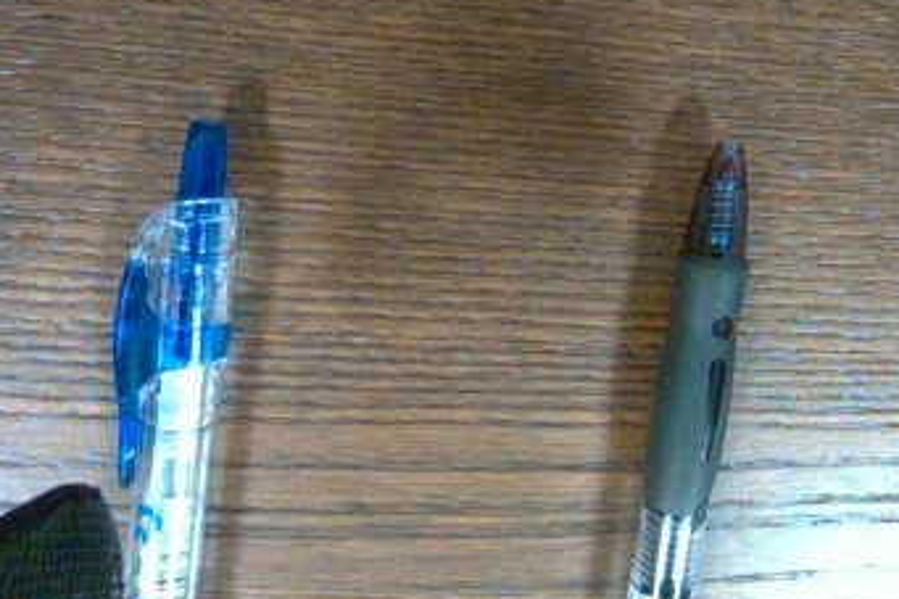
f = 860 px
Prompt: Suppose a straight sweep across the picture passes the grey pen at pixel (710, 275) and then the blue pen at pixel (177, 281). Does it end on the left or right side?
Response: left

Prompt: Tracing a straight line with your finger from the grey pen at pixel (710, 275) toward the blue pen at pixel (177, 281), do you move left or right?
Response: left

